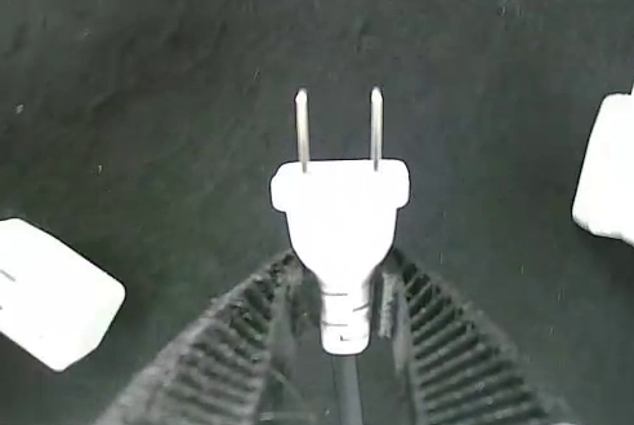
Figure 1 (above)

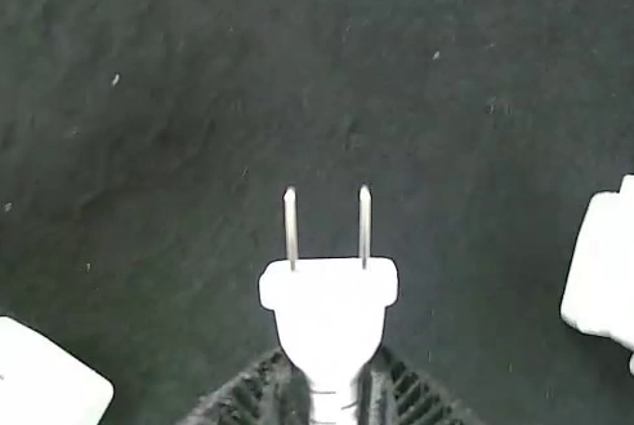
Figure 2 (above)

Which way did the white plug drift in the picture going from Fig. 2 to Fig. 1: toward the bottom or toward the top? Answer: Toward the top
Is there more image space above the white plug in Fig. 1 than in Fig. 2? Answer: No
